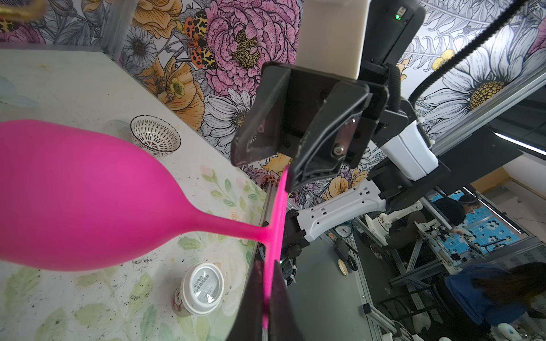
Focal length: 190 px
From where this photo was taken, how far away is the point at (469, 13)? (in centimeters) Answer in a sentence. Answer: The camera is separated from the point at (469, 13) by 50.1 cm.
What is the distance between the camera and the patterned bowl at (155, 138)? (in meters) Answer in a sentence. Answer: The estimated depth of the patterned bowl at (155, 138) from the camera is 0.511 m.
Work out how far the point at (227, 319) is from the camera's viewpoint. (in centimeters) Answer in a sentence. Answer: Relative to the camera, the point at (227, 319) sits at a depth of 37.6 cm.
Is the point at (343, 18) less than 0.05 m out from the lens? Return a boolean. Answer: false
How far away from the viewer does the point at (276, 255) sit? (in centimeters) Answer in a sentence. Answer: The point at (276, 255) appears at a camera distance of 8.9 cm.
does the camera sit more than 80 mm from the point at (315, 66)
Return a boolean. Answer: true
